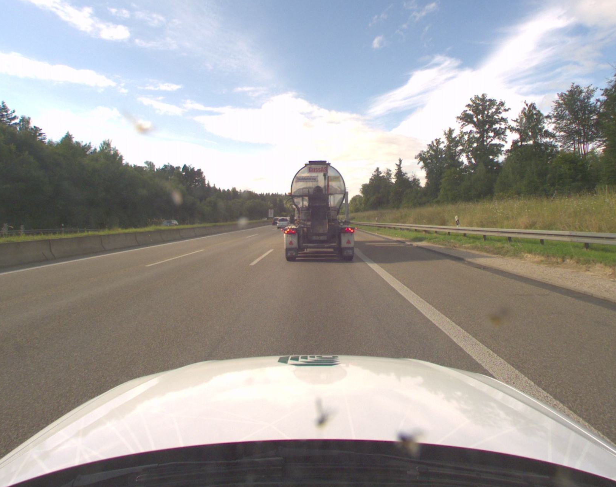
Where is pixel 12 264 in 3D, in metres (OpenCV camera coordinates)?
(-10.09, 0.68, 12.50)

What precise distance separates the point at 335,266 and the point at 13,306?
7779mm

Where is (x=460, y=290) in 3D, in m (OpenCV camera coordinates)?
(3.07, 0.92, 7.56)

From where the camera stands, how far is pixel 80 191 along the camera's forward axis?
48.1 meters

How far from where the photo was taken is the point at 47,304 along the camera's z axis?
6805mm

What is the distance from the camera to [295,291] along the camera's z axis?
306 inches

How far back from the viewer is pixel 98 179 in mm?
54394

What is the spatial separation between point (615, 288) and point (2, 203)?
161ft

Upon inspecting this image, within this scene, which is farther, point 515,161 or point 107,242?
point 515,161

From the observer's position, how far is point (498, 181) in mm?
72533

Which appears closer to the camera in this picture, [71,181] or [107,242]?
[107,242]

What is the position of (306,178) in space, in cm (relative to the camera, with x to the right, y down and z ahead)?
(-9, -236, 1321)

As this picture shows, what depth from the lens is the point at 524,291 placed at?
7.47m

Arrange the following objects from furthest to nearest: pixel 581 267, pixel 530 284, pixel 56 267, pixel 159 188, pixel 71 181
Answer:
1. pixel 159 188
2. pixel 71 181
3. pixel 56 267
4. pixel 581 267
5. pixel 530 284

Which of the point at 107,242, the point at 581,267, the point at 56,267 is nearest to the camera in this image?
the point at 581,267

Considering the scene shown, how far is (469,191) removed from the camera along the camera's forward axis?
3128 inches

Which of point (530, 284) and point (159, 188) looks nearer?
point (530, 284)

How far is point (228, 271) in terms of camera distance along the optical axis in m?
10.6

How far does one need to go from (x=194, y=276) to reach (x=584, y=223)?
14.9m

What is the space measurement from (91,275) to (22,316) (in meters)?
4.31

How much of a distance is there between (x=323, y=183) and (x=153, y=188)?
210 ft

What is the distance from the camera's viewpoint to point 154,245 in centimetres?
2153

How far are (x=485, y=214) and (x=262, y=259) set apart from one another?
693 inches
